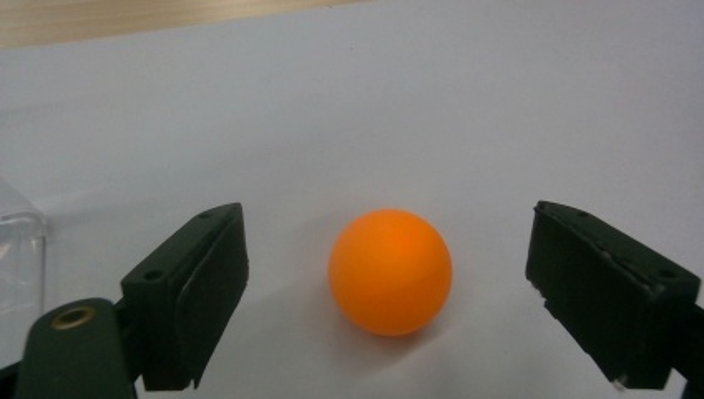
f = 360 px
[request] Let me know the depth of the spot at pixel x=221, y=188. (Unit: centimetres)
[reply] Roughly 15.0 cm from the viewpoint.
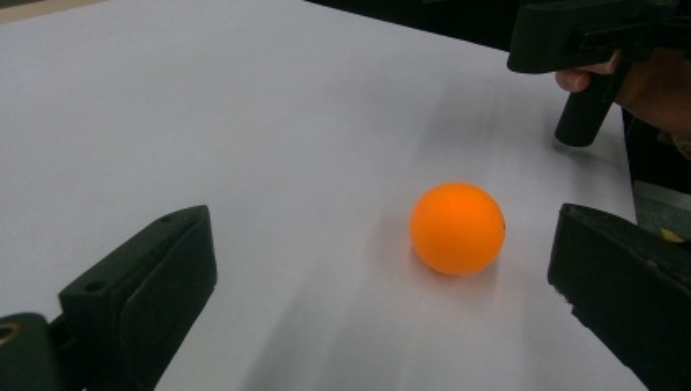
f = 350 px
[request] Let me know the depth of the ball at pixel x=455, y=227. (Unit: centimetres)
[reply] Roughly 13.9 cm from the viewpoint.
